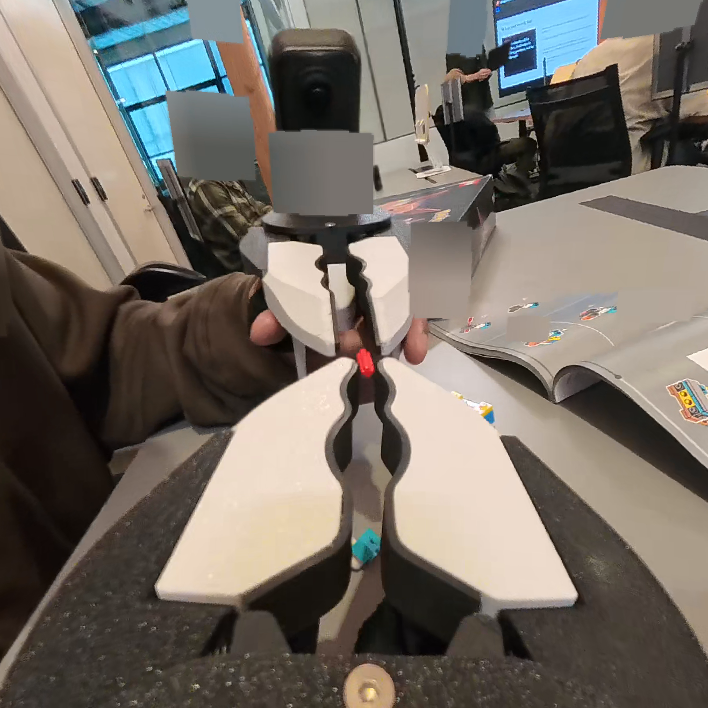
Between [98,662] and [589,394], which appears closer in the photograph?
[98,662]

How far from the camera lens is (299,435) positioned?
94mm

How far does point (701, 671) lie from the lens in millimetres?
51

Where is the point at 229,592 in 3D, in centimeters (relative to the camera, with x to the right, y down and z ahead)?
(-1.8, 3.6, 6.2)

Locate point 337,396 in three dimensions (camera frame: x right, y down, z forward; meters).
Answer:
(-0.004, 0.011, 0.108)

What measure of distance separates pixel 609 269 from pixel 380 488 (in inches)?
13.75

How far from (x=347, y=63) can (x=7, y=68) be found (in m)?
3.48

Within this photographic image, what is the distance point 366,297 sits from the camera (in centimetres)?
17.1

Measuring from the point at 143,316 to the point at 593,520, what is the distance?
393mm

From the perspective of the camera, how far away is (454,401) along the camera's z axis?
0.349ft

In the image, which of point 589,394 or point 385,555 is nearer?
point 385,555

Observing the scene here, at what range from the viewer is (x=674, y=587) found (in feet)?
0.52

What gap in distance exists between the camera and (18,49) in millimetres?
2860

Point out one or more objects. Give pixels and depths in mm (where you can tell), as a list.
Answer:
- glossy open booklet (691, 377): 219 mm
- small red peg (364, 361)

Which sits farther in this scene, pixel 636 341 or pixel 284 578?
pixel 636 341

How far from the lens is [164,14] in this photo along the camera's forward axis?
173.76 inches

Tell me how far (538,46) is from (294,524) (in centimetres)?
656.8

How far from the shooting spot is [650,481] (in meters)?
0.20
